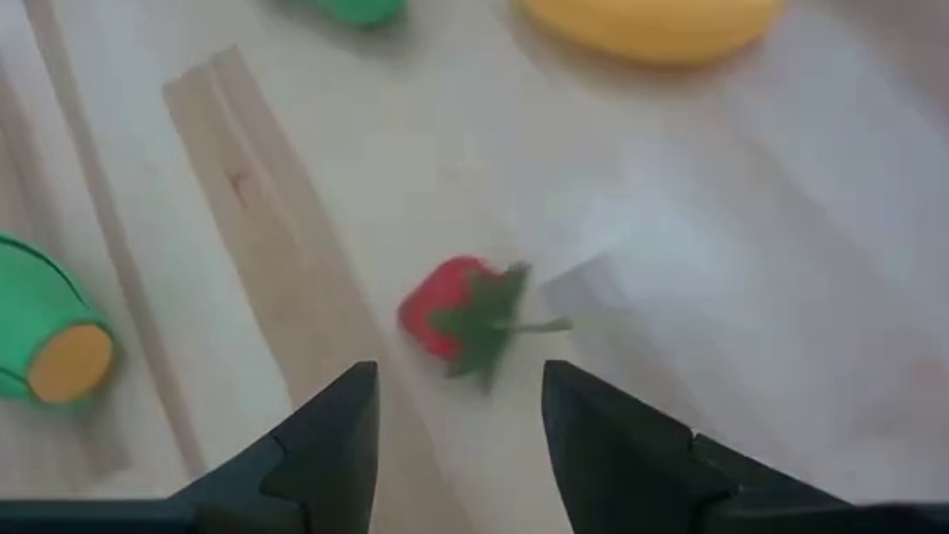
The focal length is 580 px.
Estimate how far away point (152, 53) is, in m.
0.245
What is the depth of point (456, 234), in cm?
19.9
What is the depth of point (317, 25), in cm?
23.2
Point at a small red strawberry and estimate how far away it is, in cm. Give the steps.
Location: (459, 310)
Endpoints: (441, 263), (503, 349)
Size in pixels = sqrt((503 - 441)**2 + (349 - 263)**2) = 106 px
Physical size ~ 3.2 cm
Depth = focal length * physical size / size in pixels = 580 * 3.2 / 106 = 17.5 cm
